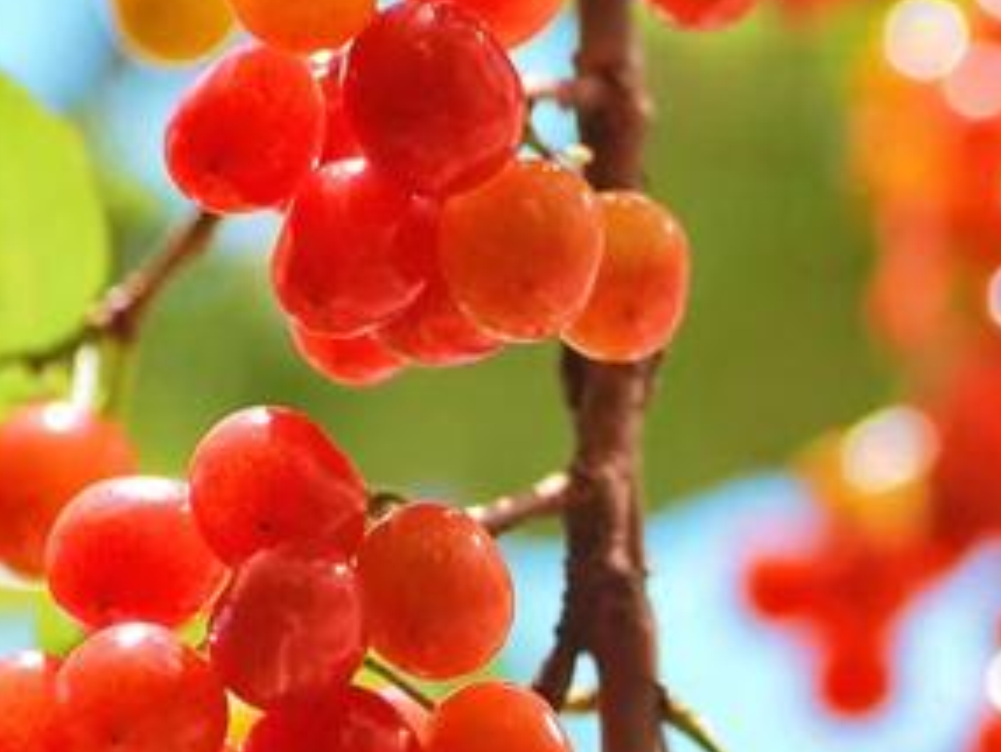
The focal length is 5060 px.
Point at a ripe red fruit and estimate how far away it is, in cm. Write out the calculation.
Location: (432, 96)
Endpoints: (390, 12), (477, 183)
Span in pixels = sqrt((477 - 390)^2 + (183 - 12)^2) = 192 px
Physical span: about 1.2 cm
Depth = focal length * physical span / span in pixels = 5060 * 1.2 / 192 = 31.6 cm
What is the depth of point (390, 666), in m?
0.33
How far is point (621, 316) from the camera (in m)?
0.34
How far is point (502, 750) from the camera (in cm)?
32.4
